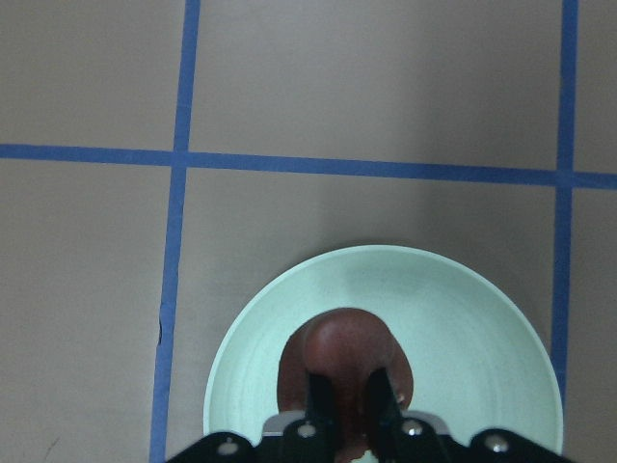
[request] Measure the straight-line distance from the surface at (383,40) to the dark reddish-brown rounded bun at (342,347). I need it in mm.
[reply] 216 mm.
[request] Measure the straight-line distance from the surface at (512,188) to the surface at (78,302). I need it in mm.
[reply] 284 mm.
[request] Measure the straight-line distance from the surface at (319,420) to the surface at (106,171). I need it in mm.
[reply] 235 mm.
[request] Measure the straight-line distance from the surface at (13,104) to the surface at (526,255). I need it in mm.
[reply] 345 mm.
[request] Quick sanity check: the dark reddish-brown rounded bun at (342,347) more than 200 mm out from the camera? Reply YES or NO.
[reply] NO.
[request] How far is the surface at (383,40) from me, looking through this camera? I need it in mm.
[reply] 285 mm.
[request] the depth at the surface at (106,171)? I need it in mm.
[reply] 290 mm.
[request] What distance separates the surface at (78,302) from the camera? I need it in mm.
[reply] 287 mm.
